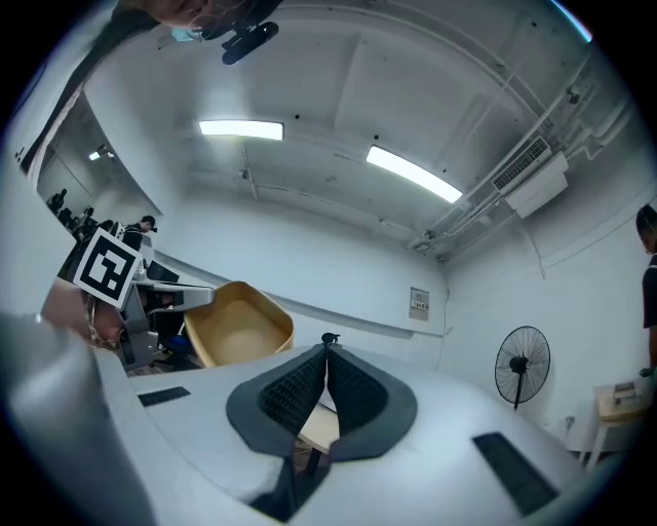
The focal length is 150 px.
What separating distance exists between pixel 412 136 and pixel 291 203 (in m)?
2.210

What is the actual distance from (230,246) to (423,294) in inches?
140.70

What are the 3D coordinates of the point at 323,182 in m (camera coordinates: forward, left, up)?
(2.439, 0.086, 1.374)

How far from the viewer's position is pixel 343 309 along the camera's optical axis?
229.4cm

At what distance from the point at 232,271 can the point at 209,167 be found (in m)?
2.219

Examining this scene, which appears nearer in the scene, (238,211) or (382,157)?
(382,157)

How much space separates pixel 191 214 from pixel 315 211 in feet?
8.074

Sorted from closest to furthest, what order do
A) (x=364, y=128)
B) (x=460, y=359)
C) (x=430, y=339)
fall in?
1. (x=364, y=128)
2. (x=460, y=359)
3. (x=430, y=339)

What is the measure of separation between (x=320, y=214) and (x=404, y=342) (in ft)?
9.155

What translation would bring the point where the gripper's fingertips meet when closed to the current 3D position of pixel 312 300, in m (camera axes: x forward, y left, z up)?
(2.150, 0.237, -0.502)

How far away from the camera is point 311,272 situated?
240.4 cm

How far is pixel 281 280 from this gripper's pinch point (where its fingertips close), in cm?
228.5

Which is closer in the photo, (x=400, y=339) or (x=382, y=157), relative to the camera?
(x=382, y=157)

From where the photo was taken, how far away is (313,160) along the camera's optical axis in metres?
2.126

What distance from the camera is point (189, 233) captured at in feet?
7.229

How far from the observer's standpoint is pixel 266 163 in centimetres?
228.5

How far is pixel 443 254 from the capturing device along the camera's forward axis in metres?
2.899

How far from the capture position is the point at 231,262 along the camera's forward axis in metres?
2.205

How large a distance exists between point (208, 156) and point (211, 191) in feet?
2.388

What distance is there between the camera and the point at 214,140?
1.813m

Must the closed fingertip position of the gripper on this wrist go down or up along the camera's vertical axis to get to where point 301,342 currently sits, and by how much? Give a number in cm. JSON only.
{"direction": "down", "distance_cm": 111.4}

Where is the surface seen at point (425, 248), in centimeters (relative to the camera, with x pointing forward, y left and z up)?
(284.3, -196.9, 31.1)

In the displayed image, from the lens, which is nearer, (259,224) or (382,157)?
(382,157)

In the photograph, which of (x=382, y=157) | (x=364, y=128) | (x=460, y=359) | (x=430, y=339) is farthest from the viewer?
(x=430, y=339)

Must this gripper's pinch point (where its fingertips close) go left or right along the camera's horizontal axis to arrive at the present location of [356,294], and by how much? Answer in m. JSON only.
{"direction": "right", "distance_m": 0.451}

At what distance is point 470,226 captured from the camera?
7.520 feet

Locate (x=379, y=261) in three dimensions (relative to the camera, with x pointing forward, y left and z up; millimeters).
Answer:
(2716, -912, 34)
